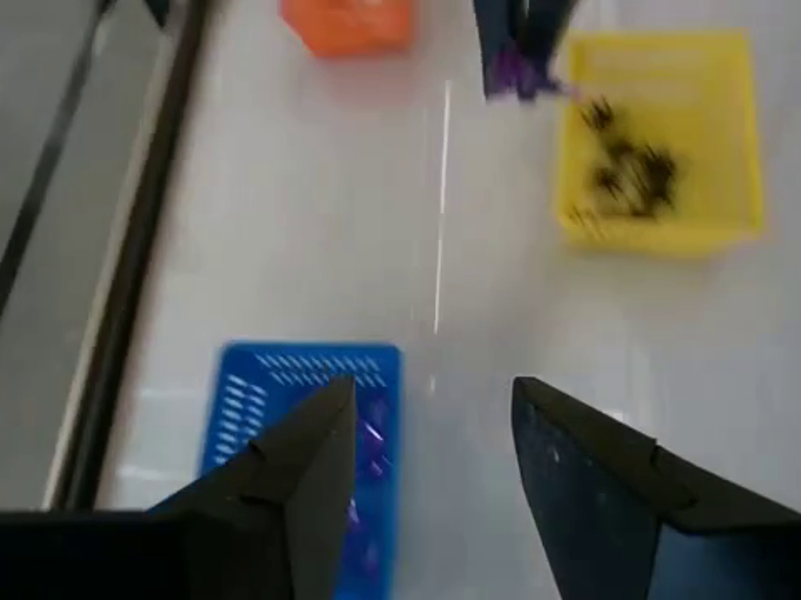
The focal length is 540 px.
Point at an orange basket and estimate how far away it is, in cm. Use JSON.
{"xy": [342, 27], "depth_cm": 44.6}
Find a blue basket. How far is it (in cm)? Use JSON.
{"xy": [272, 374], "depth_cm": 35.8}
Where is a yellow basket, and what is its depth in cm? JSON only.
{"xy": [673, 77], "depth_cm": 37.8}
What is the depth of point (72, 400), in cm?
39.3
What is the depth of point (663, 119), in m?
0.389
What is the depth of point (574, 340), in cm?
34.9
